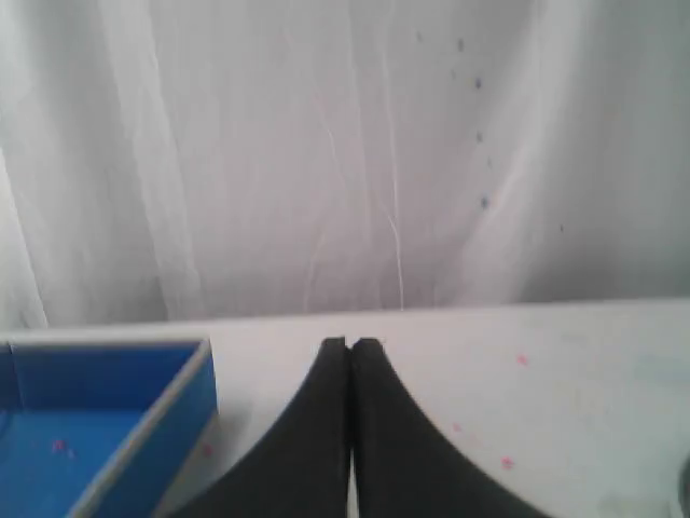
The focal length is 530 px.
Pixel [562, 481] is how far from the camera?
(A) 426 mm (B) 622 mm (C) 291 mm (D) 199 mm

A

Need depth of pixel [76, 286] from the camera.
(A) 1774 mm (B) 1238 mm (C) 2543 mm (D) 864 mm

D

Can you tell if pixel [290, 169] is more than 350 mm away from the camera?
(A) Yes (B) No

A

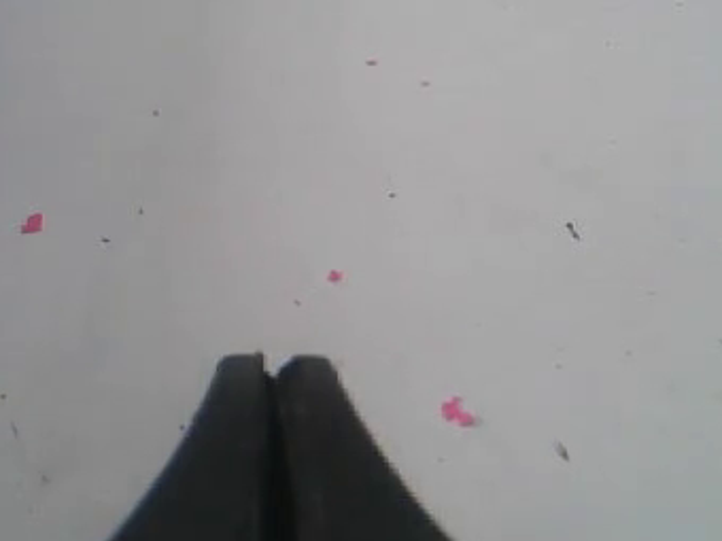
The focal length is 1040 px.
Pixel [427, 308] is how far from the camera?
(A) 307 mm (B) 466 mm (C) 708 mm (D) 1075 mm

A

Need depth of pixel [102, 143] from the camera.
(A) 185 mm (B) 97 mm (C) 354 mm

C

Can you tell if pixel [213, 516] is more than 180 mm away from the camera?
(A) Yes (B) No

B

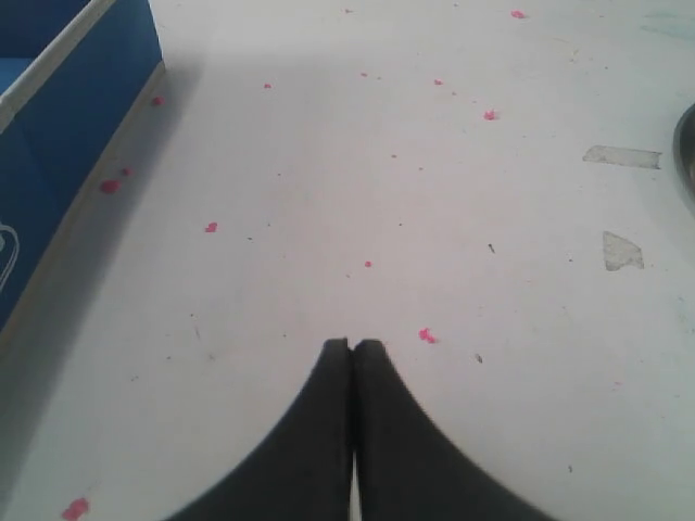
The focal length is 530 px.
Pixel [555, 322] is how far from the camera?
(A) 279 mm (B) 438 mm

A

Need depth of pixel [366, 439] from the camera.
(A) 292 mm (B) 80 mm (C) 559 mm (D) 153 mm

B

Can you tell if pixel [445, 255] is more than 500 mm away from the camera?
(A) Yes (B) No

B

